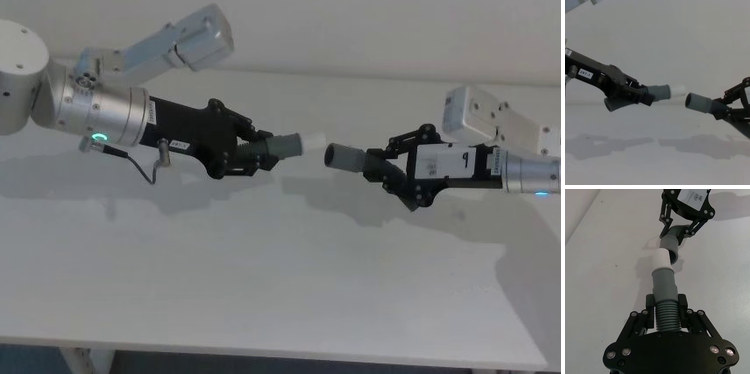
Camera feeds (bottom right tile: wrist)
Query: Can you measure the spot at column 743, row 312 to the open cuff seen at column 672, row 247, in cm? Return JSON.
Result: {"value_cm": 16.9}
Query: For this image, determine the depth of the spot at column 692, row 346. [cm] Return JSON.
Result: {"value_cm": 10.4}
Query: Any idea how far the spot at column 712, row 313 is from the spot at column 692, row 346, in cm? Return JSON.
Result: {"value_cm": 17.0}
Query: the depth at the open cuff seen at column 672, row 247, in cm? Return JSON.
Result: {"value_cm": 22.0}
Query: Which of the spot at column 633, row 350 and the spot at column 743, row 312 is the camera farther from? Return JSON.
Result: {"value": "spot at column 743, row 312"}
